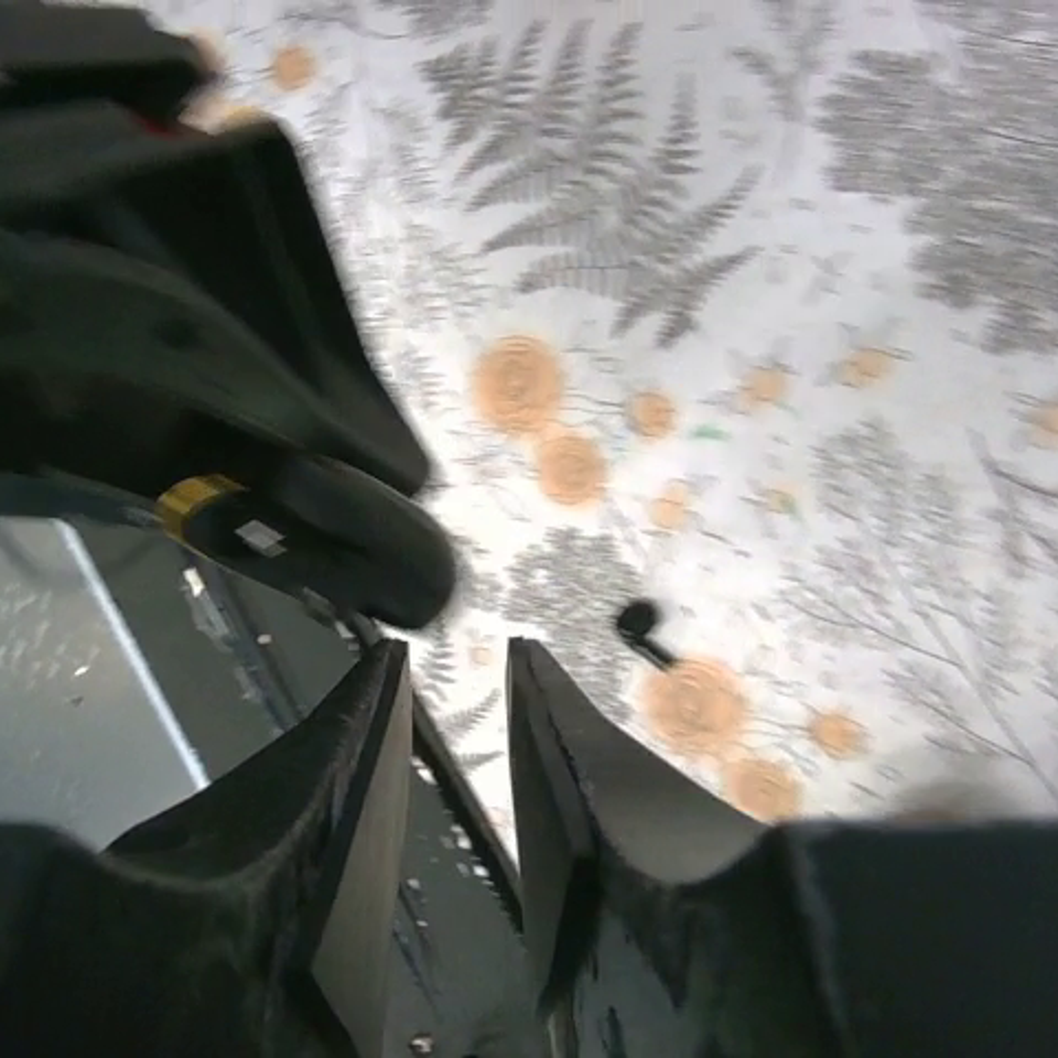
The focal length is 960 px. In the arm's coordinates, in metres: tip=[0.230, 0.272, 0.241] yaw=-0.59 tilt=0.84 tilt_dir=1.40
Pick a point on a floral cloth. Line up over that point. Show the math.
Floral cloth: pixel (871, 292)
Where the gripper would land: (726, 514)
Gap right in the picture ≈ 0.048 m
Gap up in the picture ≈ 0.080 m
Picture right, in the arm's axes = (cos(yaw), sin(yaw)) = (cos(-0.59), sin(-0.59)) = (0.831, -0.556)
Picture up, in the arm's axes = (-sin(yaw), cos(yaw)) = (0.556, 0.831)
Move = gap right × picture right + gap up × picture up = 0.048 × (0.831, -0.556) + 0.080 × (0.556, 0.831) = (0.084, 0.040) m
Target = tip + move = (0.230, 0.272) + (0.084, 0.040) = (0.314, 0.312) m
Length of the move = √(0.084² + 0.040²) = 0.093 m
Lined up before the move (within 0.02 m)? 0.093 ≥ 0.02, so no
